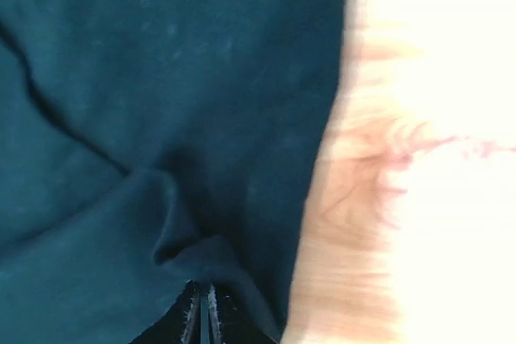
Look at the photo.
The fingertips would come level with the black cloth at pixel (92, 144) after a forward move of 4.0 cm.
With respect to the fingers, the black cloth at pixel (92, 144) is located on the left.
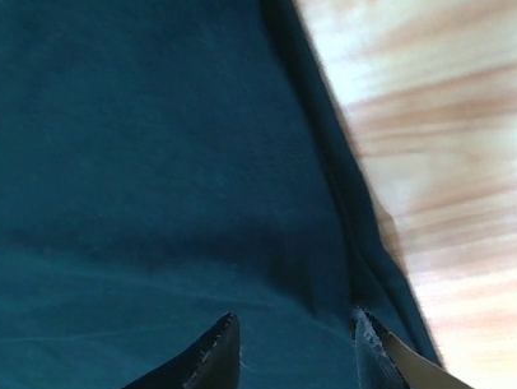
The fingertips would come level with the black cloth at pixel (127, 168) after a forward move of 5.2 cm.
With respect to the fingers, the black cloth at pixel (127, 168) is located on the left.
